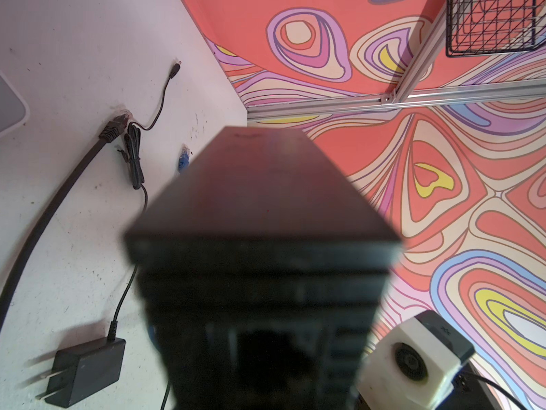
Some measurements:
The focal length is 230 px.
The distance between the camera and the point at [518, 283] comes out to 23.9in.
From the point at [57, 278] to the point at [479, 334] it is 33.7in.
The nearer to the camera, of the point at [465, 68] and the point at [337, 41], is the point at [337, 41].
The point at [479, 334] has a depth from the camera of 24.1in.
